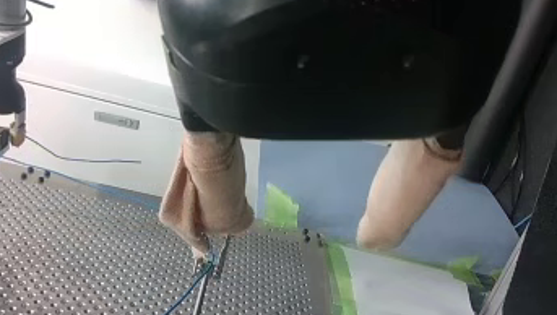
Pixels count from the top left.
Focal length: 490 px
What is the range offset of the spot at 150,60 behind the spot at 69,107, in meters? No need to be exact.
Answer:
0.2m.
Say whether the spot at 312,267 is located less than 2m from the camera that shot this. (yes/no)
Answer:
Yes.
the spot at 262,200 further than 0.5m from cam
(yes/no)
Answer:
Yes.
